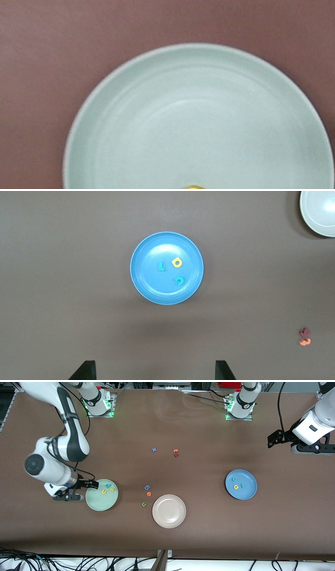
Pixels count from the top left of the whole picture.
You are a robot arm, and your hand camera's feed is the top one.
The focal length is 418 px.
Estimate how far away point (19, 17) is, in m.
0.323
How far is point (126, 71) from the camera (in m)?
0.300
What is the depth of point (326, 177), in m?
0.303
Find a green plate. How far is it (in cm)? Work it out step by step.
Pixel: (208, 118)
Edge pixels: (63, 176), (334, 176)
Size in the image = 334 - 63 = 271 px
True size ~ 19.9 cm
Depth = focal length * true size / size in the image = 418 * 19.9 / 271 = 30.7 cm
